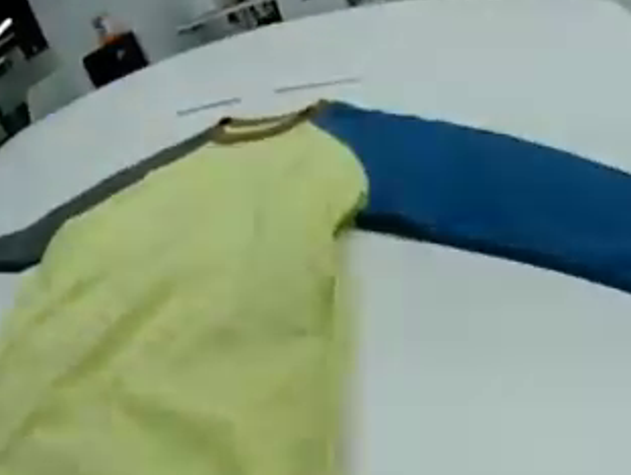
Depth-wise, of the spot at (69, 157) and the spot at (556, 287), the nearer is the spot at (556, 287).
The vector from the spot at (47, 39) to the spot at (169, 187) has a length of three hundred forty-two centimetres.
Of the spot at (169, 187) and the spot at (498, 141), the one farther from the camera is the spot at (169, 187).
